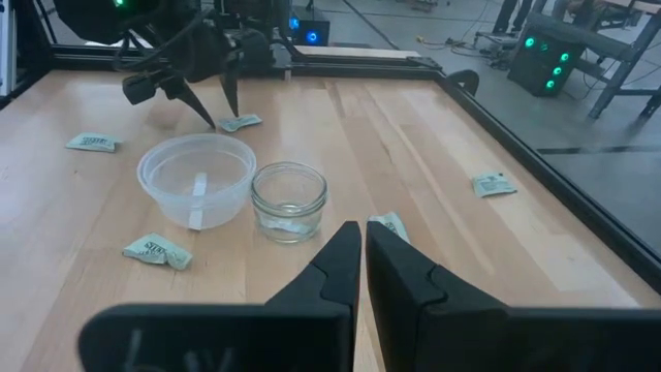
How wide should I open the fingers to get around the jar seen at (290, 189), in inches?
Around 2.5 in across.
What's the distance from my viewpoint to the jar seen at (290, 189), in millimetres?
About 340 mm.
